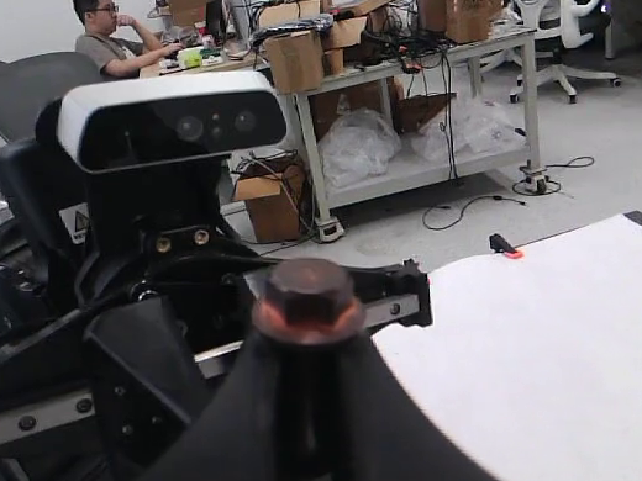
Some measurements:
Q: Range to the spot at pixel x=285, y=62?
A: 83.6 inches
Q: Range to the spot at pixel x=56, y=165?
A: 9.0 inches
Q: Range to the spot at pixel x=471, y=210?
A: 101.2 inches
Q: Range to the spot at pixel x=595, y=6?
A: 139.1 inches
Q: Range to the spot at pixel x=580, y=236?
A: 30.8 inches
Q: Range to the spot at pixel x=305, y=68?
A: 84.0 inches
